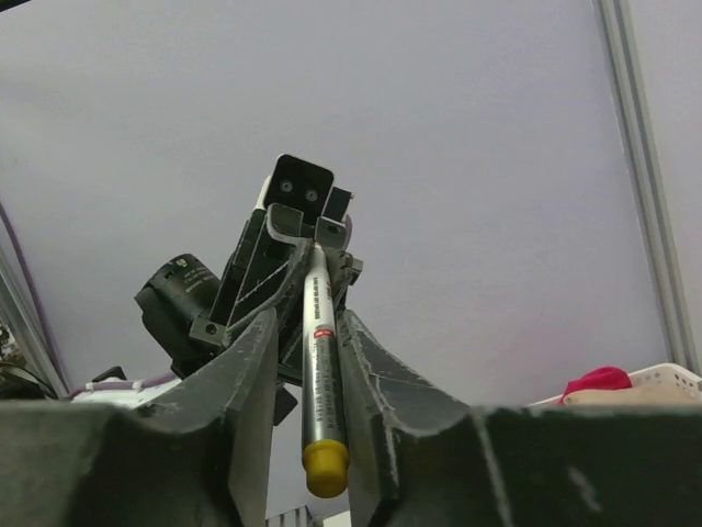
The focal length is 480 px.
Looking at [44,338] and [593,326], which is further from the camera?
[593,326]

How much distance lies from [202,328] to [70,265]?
0.61 meters

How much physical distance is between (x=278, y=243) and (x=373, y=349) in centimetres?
16.2

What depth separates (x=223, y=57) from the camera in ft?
2.27

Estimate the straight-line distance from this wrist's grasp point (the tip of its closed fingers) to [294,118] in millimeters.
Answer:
626

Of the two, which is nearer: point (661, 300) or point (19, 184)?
point (19, 184)

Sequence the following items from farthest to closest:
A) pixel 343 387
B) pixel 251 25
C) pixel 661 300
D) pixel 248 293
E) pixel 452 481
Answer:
pixel 661 300, pixel 251 25, pixel 248 293, pixel 343 387, pixel 452 481

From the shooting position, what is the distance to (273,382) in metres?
0.12

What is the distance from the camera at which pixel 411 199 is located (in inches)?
30.47

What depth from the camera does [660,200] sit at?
0.81m

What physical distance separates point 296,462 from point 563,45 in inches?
32.13

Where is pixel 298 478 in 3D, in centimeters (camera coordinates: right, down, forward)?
(-9.6, 38.9, 85.1)

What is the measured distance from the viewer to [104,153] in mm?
695

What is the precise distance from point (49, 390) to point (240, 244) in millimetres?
663

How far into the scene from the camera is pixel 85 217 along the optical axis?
2.329 ft

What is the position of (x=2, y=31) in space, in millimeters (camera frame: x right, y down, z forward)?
(-504, -337, 642)

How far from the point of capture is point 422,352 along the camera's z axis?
2.732 ft

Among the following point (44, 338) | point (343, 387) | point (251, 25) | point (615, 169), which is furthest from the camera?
point (615, 169)

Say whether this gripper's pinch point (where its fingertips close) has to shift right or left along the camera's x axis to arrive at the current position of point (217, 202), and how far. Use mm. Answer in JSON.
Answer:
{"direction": "left", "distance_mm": 197}

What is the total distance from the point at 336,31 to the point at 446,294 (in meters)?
0.45

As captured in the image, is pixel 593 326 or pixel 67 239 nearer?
pixel 67 239

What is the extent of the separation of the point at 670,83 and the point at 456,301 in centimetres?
43.6

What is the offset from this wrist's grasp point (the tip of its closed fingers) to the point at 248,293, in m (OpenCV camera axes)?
(-0.041, -0.001, 0.102)

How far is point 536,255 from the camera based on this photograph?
82.3 cm

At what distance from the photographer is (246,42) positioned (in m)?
0.69

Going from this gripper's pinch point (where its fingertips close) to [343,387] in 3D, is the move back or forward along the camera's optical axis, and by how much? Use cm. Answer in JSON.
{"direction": "back", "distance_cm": 3.0}

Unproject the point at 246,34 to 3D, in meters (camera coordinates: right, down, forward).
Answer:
(-0.156, -0.338, 0.688)
